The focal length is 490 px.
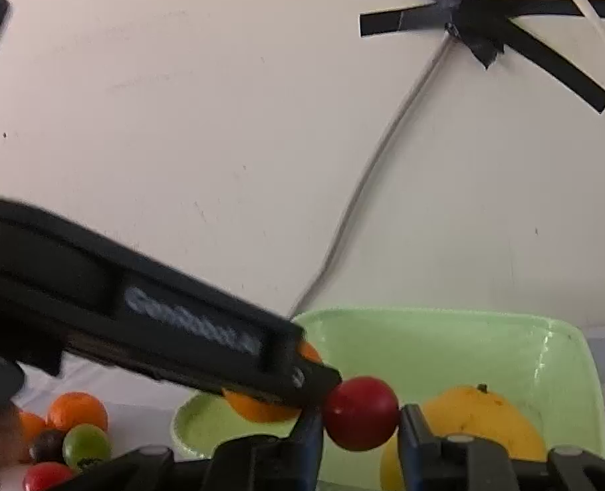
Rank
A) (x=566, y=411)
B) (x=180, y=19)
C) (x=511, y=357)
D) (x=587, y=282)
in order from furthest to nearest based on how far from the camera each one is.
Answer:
(x=180, y=19) > (x=587, y=282) > (x=511, y=357) > (x=566, y=411)

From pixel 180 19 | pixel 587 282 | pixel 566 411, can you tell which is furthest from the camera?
pixel 180 19

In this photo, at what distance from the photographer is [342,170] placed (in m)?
0.376

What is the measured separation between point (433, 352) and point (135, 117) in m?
0.312

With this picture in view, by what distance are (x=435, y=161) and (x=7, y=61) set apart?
1.434 feet

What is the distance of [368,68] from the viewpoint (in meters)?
0.352

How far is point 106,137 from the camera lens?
0.420m

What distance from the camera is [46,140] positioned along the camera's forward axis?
43.8 centimetres

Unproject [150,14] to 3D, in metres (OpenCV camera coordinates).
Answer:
(-0.134, -0.200, 0.382)

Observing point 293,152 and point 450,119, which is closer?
point 450,119

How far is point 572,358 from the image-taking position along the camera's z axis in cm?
21.6

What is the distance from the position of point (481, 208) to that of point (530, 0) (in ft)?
0.544

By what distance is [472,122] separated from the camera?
342 mm

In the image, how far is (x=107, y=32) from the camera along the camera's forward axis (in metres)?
0.395

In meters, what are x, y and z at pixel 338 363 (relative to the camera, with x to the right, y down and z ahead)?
(0.022, 0.074, 0.303)

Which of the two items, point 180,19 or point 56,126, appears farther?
point 56,126

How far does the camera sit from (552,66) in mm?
314

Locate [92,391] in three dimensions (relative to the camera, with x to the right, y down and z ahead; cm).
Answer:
(-16.0, 10.4, 33.8)

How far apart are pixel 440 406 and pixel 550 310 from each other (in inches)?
9.70

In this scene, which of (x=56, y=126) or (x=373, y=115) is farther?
(x=56, y=126)

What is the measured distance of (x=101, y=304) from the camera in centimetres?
8.5

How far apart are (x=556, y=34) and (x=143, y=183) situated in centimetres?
35.5

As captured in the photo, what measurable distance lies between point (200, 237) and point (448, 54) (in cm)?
24.8
